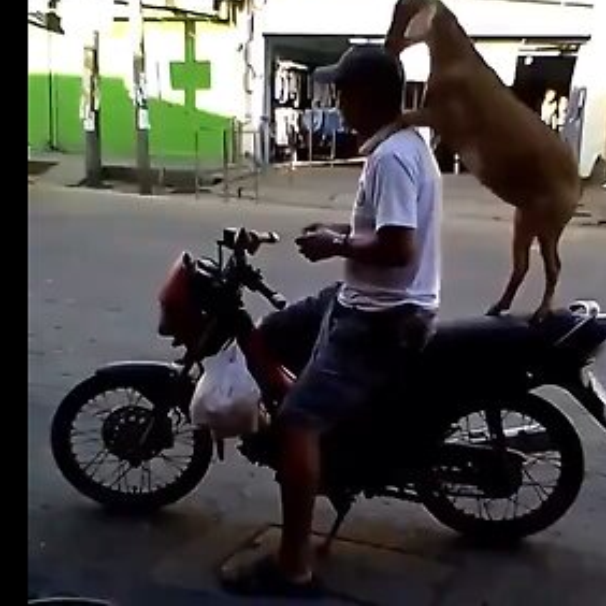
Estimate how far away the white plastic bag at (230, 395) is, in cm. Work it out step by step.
Endpoints: (232, 342), (232, 437)
True size ~ 18.4 cm
Size in pixels = 437 - 342 = 95 px
Focal length ~ 1230 px
Depth = focal length * true size / size in pixels = 1230 * 18.4 / 95 = 238.2 cm
